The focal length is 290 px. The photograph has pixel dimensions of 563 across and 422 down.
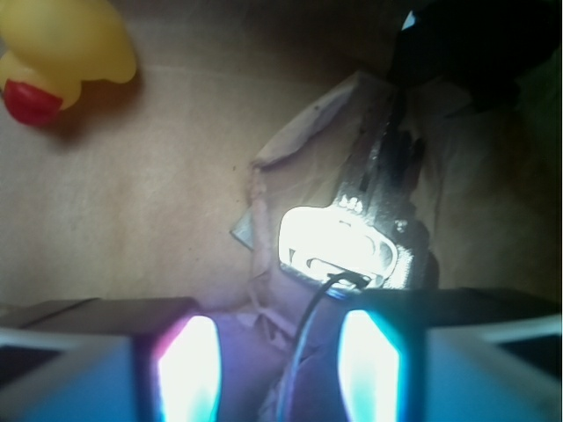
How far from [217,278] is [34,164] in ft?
0.167

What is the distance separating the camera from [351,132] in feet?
0.258

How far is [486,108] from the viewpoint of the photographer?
0.070 m

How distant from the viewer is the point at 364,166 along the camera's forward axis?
7.8 centimetres

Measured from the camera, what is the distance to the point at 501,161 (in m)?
0.072

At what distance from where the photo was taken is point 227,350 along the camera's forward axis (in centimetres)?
6.8

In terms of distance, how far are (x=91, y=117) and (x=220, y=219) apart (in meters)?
0.041

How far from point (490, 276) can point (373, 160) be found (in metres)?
0.046

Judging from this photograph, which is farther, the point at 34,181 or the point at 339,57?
the point at 339,57

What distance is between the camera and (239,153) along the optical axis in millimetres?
77

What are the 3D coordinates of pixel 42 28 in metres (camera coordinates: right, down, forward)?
(-0.042, -0.035, 0.048)

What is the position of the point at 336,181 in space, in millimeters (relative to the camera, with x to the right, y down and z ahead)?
(18, -9, 77)

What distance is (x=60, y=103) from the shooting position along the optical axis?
57 mm

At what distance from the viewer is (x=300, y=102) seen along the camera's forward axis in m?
0.083

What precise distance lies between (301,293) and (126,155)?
2.17 inches

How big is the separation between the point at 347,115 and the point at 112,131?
61mm

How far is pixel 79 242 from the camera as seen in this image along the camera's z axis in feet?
0.211

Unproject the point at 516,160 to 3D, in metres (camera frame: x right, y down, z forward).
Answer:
(0.064, -0.014, 0.069)
